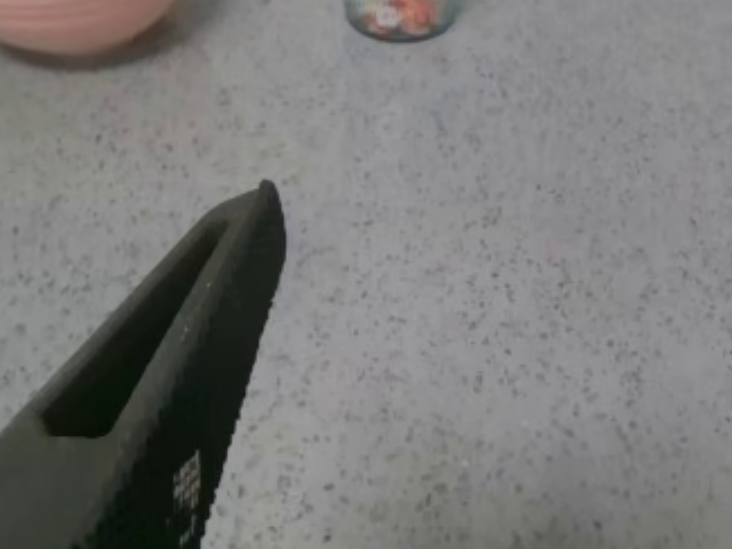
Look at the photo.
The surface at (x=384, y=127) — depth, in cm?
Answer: 40.8 cm or so.
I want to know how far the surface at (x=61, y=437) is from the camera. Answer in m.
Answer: About 0.081 m.
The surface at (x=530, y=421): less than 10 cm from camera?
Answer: No
